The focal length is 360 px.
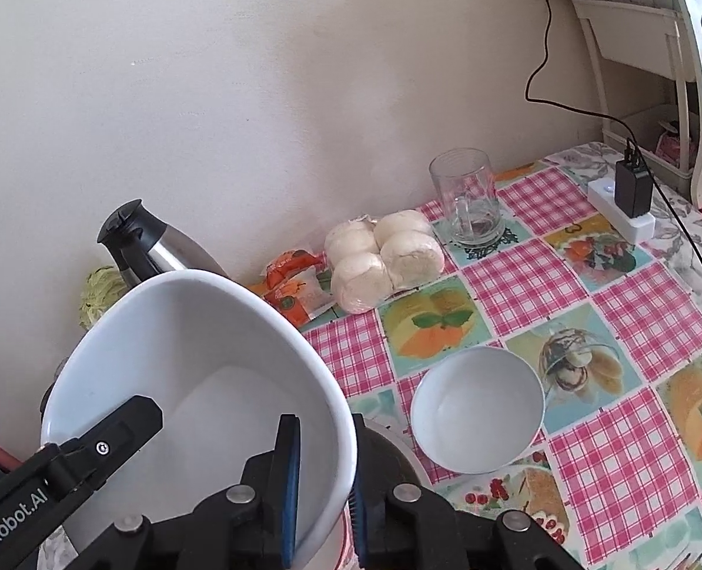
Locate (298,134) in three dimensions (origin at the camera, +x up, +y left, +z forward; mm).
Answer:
(242, 77, 537)

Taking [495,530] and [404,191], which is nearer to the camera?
[495,530]

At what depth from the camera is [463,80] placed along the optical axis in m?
0.515

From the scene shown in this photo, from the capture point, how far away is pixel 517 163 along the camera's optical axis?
2.025 ft

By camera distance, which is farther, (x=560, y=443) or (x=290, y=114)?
(x=290, y=114)

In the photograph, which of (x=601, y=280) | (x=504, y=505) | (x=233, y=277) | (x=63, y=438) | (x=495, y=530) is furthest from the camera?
(x=233, y=277)

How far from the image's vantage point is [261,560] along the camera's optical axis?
0.055 m

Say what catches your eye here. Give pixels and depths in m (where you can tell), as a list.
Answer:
- smaller white bowl (477, 406): 0.295 m
- glass mug (470, 200)

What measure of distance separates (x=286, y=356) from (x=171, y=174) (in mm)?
546

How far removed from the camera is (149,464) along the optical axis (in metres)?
0.129

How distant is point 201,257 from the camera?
0.473 meters

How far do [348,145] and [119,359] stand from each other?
20.72 inches

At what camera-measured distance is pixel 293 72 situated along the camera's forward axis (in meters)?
0.474

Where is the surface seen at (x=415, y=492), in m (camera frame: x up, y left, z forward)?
(-0.048, -0.016, 0.074)

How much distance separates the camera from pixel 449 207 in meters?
0.455

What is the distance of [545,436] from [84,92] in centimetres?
75.8

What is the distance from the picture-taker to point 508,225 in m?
0.488

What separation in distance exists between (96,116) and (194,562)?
2.070 ft
